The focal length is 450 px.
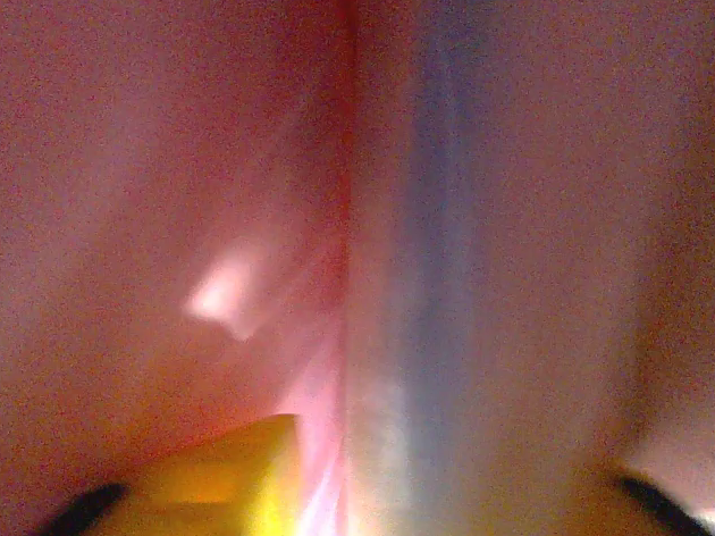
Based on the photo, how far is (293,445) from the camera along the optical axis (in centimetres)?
8.2

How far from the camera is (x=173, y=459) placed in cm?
7.1

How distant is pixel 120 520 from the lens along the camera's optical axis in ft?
0.18

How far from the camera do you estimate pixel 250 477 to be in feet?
0.21

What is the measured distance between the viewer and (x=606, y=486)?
2.44 inches

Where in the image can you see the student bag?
(152, 165)

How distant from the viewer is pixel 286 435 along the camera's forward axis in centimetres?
7.9

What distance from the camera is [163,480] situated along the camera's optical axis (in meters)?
0.07

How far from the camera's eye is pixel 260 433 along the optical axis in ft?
0.27

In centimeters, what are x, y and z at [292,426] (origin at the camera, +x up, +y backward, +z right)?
(-3.0, -8.4, -1.2)

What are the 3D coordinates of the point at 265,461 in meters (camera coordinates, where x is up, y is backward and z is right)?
(-0.030, -0.069, -0.014)
